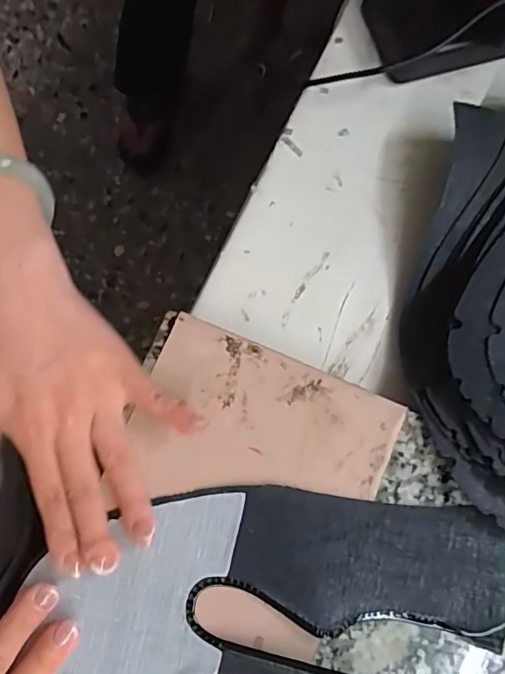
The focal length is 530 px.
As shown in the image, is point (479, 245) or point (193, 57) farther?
point (193, 57)

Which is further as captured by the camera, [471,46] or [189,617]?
[471,46]

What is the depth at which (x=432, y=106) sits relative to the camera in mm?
445

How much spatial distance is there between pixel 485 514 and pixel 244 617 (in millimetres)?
148

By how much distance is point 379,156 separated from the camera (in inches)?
16.69

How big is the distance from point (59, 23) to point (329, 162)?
1213mm

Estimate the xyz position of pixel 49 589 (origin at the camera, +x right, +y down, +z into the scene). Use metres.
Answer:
(-0.104, 0.130, 0.243)

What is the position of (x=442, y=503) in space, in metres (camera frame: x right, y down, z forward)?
(0.108, 0.099, 0.311)

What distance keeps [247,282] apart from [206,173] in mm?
947

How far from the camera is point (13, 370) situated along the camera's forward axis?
0.264m

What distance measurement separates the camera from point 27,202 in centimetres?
28.7

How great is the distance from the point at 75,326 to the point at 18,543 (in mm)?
173

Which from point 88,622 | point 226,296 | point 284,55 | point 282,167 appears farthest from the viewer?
point 284,55

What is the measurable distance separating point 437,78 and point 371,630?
1.263ft

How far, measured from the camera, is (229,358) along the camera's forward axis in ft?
1.051

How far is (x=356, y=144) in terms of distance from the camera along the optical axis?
42.5 cm

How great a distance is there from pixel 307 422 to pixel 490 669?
16.8 cm

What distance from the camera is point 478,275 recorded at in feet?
1.176

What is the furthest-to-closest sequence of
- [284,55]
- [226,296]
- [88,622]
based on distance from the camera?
[284,55]
[226,296]
[88,622]

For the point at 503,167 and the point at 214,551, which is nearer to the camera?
the point at 214,551

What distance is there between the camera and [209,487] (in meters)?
0.290

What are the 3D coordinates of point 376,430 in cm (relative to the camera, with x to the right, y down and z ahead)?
(7.1, 5.8, 32.0)

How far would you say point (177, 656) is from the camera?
0.250 meters
